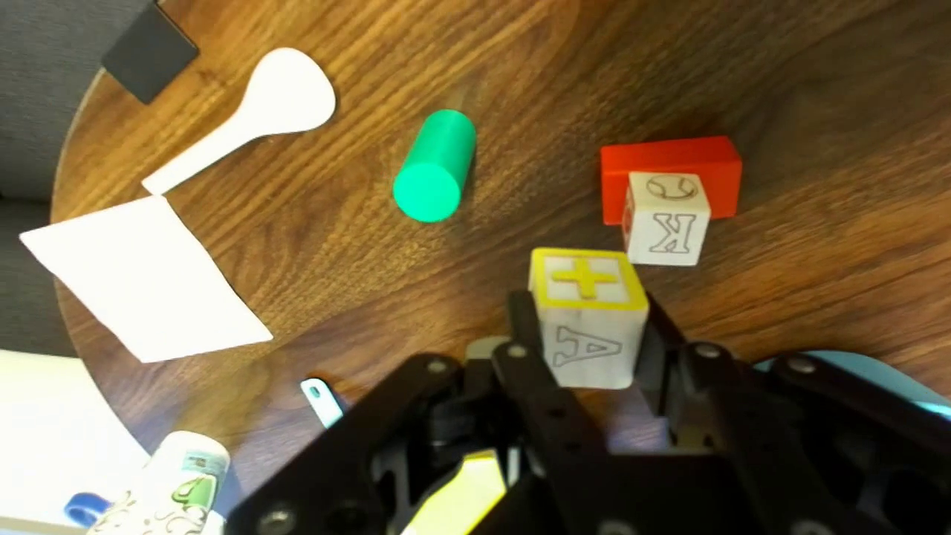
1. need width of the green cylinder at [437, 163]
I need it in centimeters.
about 2.8 cm
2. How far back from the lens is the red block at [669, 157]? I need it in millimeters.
about 248 mm
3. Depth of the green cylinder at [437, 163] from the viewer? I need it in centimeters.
about 22.4 cm
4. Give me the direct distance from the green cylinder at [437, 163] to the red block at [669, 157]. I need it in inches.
about 4.2 in
